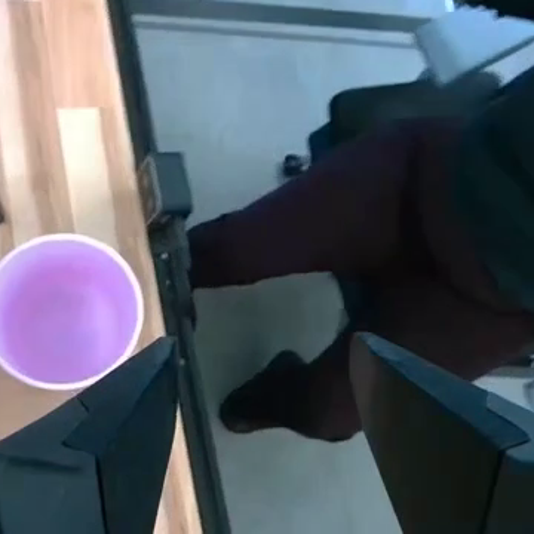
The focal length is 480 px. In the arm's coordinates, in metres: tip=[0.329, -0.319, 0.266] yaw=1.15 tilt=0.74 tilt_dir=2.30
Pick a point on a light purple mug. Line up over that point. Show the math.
Light purple mug: at (63, 298)
Where the gripper would land: (152, 391)
Offset right in the picture ≈ -0.039 m
Offset up in the picture ≈ 0.072 m
Picture right, in the arm's axes = (cos(yaw), sin(yaw)) = (cos(1.15), sin(1.15)) = (0.408, 0.913)
Picture up, in the arm's axes = (-sin(yaw), cos(yaw)) = (-0.913, 0.408)
Move = offset right * picture right + offset up * picture up = -0.039 * (0.408, 0.913) + 0.072 * (-0.913, 0.408) = (-0.082, -0.006) m
Goal = tip + move = (0.329, -0.319) + (-0.082, -0.006) = (0.247, -0.325) m
Length of the move = sqrt((-0.082)^2 + (-0.006)^2) = 0.082 m
Lined up already (within 0.02 m)? 0.082 >= 0.02, so no
